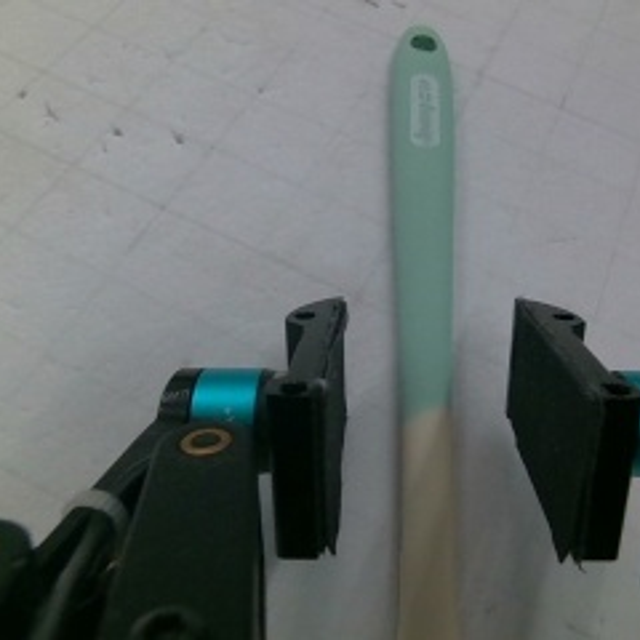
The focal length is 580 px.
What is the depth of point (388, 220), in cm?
13.3
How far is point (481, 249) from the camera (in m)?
0.13
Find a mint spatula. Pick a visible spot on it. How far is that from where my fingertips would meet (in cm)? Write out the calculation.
Where the fingertips would meet: pixel (422, 358), depth ≈ 11.4 cm
Mint spatula: pixel (422, 241), depth ≈ 12.5 cm
Ahead = object depth - fingertip depth = 12.5 - 11.4 = 1.1 cm
Right of the fingertips ≈ 0.1 cm
Down from the fingertips ≈ -2.4 cm
Straight-line distance = √(ahead² + right² + down²) = √(1.1² + 0.1² + (-2.4)²) = 2.6 cm
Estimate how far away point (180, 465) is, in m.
0.06
